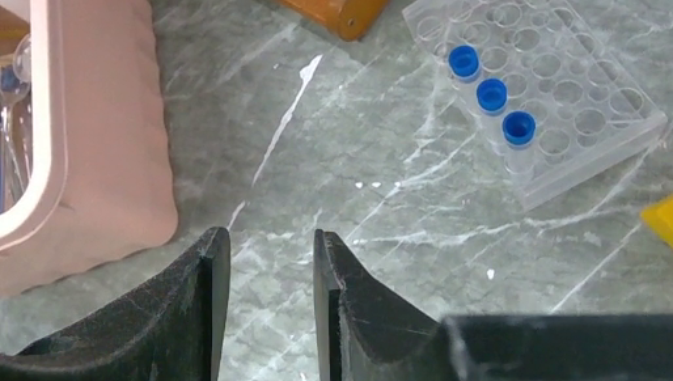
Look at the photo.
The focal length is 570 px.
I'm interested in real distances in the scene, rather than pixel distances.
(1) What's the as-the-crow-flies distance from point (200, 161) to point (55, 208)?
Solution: The distance is about 147 millimetres.
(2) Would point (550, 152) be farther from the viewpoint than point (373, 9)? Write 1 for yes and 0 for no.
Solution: 0
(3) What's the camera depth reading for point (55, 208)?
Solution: It's about 262 millimetres away.
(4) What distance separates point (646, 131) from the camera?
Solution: The depth is 285 millimetres.
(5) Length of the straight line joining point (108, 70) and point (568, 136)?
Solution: Around 274 millimetres, point to point.
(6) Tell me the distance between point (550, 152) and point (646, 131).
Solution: I'd say 49 millimetres.
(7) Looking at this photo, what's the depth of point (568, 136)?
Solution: Estimated at 320 millimetres.
